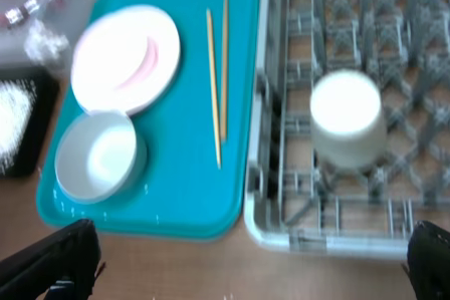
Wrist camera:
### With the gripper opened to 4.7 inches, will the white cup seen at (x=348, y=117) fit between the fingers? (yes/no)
yes

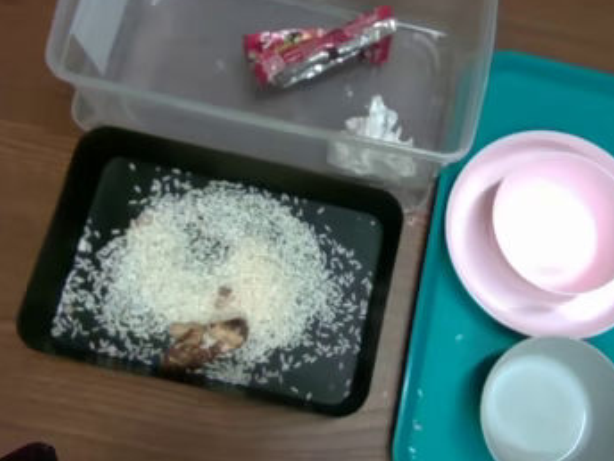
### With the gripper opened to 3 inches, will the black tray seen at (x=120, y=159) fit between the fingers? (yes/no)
no

